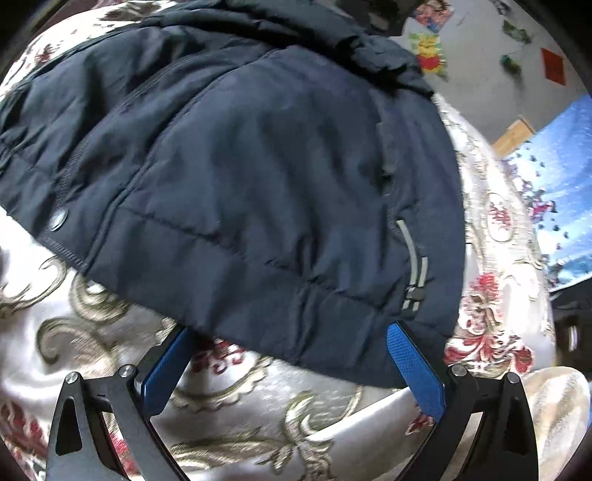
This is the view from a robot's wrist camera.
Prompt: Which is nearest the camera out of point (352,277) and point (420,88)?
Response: point (352,277)

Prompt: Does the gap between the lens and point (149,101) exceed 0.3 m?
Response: no

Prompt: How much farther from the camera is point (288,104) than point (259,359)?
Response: 0.021 m

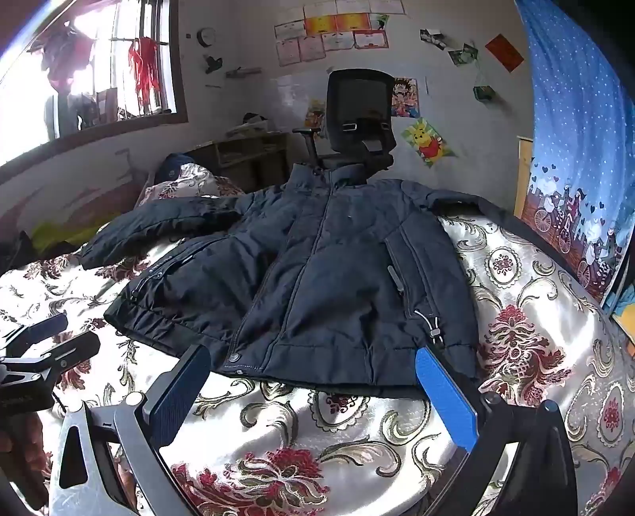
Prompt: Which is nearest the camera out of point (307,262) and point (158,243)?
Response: point (307,262)

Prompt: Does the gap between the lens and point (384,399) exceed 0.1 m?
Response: yes

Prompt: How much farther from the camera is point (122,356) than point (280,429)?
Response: 0.049 m

